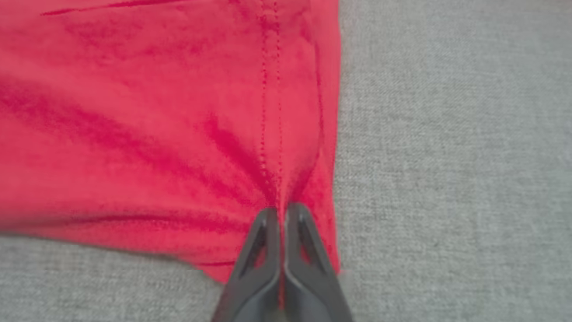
The camera sees the garment seen at x=37, y=97 at a depth of 4.6 in.
Of the spot at pixel x=153, y=291 and the spot at pixel x=412, y=19, the more distant from the viewpoint is the spot at pixel x=412, y=19.
Measured in 3D, the distance from the garment seen at x=37, y=97 to the spot at pixel x=412, y=19 is 5.5 in.
Weighing the spot at pixel x=567, y=214 against the spot at pixel x=402, y=31 for camera distance, the nearer is the spot at pixel x=567, y=214.
distance from the spot at pixel x=567, y=214 to the spot at pixel x=153, y=291 is roughly 4.7 in
